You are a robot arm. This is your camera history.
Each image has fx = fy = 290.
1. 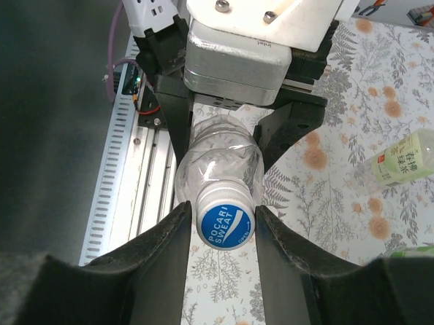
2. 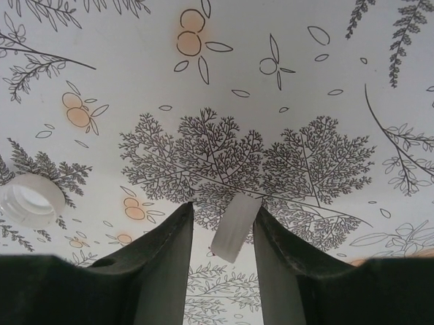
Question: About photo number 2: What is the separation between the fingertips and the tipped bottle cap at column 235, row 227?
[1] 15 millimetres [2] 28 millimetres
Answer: 1

